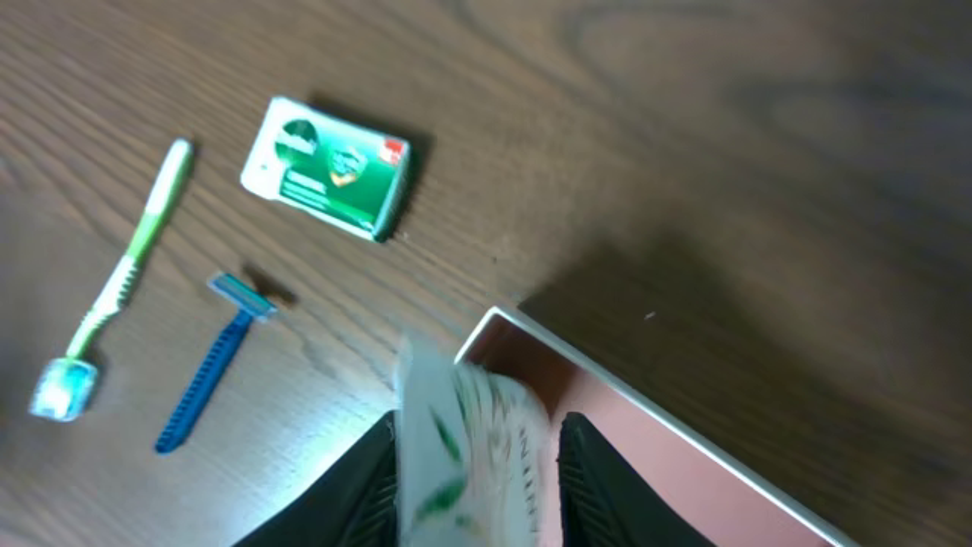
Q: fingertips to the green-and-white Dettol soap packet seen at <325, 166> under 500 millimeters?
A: Yes.
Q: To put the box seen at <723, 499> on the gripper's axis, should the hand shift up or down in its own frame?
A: down
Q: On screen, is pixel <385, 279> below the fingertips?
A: No.
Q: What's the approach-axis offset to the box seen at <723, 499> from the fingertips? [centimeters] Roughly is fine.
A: 11
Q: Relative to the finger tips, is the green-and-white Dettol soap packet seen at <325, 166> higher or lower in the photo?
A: Higher.
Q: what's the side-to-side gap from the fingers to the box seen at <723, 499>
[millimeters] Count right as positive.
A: 122
